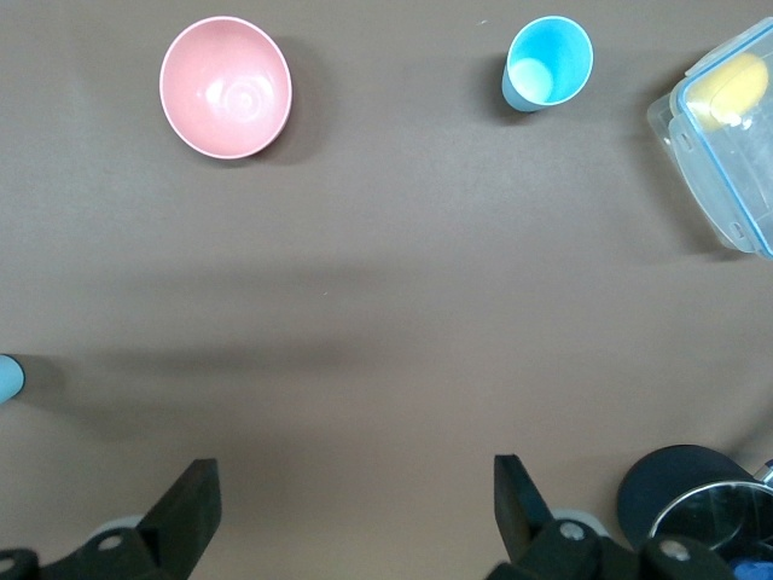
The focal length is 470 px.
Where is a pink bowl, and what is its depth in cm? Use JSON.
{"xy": [224, 85], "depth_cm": 49.7}
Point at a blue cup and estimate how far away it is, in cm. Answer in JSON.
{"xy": [12, 373], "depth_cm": 56.2}
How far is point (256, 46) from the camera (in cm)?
47.1
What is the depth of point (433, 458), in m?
0.575
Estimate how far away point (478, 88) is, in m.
0.500
